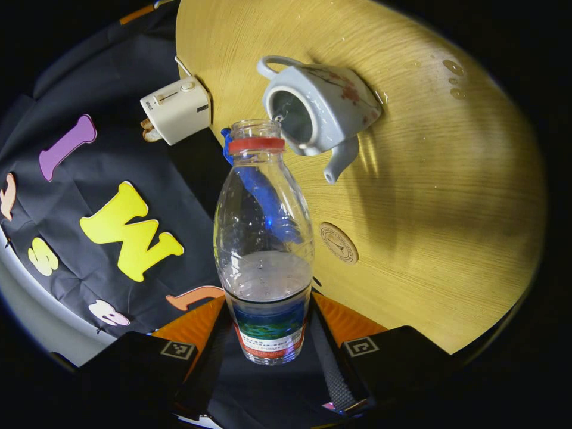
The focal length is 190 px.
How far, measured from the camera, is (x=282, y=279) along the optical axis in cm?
9.2

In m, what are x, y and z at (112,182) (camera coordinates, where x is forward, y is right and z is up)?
(0.417, -0.572, 0.125)

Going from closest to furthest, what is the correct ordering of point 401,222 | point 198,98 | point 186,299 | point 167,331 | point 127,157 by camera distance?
point 167,331 < point 401,222 < point 198,98 < point 127,157 < point 186,299

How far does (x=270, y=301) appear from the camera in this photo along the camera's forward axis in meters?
0.09

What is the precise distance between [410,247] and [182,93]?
53.1cm

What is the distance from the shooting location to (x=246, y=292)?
9.0 cm

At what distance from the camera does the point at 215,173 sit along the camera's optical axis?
572mm

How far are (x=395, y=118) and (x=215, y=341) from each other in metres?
0.21

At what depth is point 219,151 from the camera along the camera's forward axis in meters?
0.56

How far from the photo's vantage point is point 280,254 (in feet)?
0.30

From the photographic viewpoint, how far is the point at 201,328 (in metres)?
0.08

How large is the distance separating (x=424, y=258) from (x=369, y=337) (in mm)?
163

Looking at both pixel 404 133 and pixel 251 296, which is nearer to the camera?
pixel 251 296

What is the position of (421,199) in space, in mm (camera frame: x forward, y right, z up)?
(143, 127, 16)

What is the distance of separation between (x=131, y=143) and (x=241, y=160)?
2.047ft

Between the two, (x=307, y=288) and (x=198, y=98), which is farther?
(x=198, y=98)

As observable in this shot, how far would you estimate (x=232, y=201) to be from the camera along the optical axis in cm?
8.9

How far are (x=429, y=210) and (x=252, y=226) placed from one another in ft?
0.53

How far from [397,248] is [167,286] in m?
0.77

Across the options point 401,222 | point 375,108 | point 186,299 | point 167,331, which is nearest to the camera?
point 167,331

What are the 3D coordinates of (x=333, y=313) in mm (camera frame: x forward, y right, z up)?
(105, 33, -73)

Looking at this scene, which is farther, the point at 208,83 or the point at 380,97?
the point at 208,83

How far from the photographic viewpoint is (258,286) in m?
0.09
